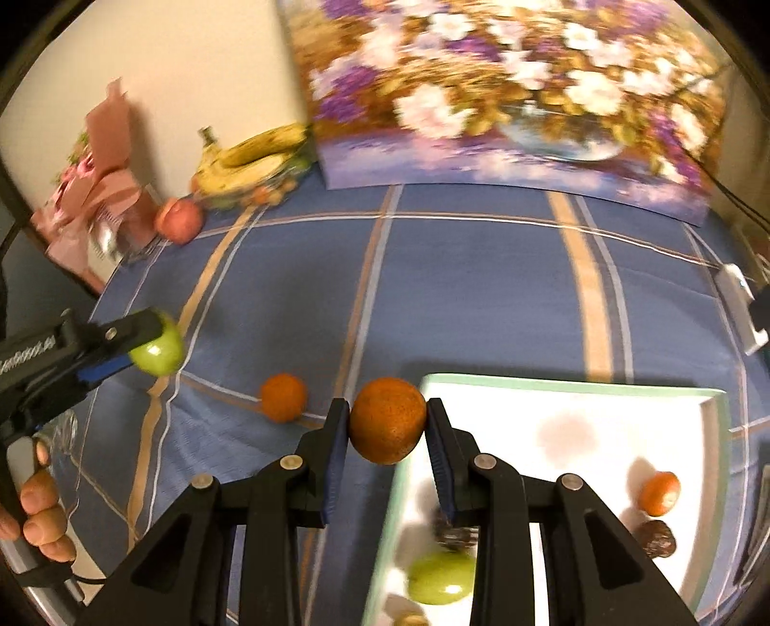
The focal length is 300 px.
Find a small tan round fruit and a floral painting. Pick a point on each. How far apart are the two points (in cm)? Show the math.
Small tan round fruit: at (389, 413), depth: about 10.1 cm
Floral painting: at (578, 116), depth: about 21.1 cm
Offset in the image plane: about 34.8 cm
Depth offset = 21.1 - 10.1 = 11.0 cm
Total distance = sqrt(offset in the image plane^2 + depth offset^2) = sqrt(34.8^2 + 11.0^2) = 36.5 cm
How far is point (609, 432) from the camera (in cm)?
16.5
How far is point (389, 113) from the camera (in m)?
0.274
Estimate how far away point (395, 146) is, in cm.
30.6
